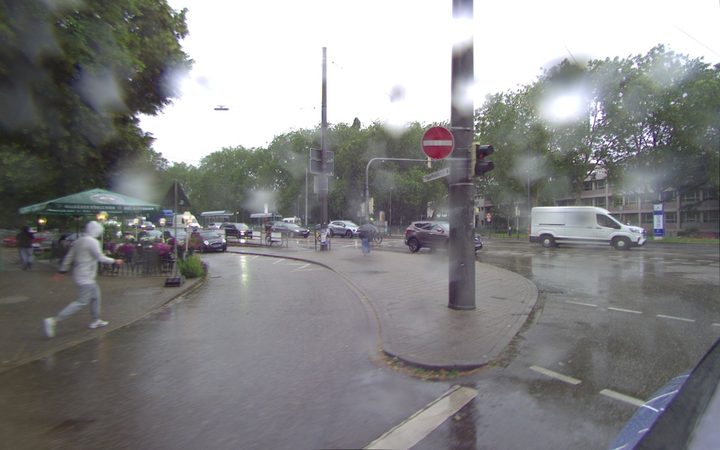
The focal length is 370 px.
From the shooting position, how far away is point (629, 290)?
8381 millimetres

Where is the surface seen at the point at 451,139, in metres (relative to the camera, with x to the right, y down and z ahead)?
(1.72, -1.40, 6.64)

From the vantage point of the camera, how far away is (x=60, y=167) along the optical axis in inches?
461

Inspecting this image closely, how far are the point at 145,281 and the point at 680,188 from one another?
65.3 meters

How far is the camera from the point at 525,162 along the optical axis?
165 ft

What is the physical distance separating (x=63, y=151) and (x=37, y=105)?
1118 millimetres

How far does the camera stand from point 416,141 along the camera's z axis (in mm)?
6748

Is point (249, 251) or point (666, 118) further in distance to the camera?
point (666, 118)

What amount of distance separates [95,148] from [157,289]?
441 centimetres

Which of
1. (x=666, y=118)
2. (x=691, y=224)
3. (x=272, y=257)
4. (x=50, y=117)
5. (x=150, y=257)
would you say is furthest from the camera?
(x=691, y=224)

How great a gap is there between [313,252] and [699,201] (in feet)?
194

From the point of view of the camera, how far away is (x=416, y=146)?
670 cm

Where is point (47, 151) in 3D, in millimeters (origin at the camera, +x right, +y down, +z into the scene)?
(-7541, -1637, 9137)

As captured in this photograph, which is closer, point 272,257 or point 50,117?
point 50,117

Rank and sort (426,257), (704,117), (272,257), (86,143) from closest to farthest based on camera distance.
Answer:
(86,143)
(426,257)
(272,257)
(704,117)

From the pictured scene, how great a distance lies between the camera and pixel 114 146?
11019mm

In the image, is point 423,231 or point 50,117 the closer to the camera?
point 50,117

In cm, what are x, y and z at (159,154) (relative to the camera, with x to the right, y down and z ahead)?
(-3581, -1162, 6796)

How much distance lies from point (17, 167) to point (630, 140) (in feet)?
192

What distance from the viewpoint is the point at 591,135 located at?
4211 centimetres

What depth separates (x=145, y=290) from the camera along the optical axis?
968cm

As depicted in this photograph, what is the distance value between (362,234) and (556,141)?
39939 millimetres

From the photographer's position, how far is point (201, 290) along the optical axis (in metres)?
12.8
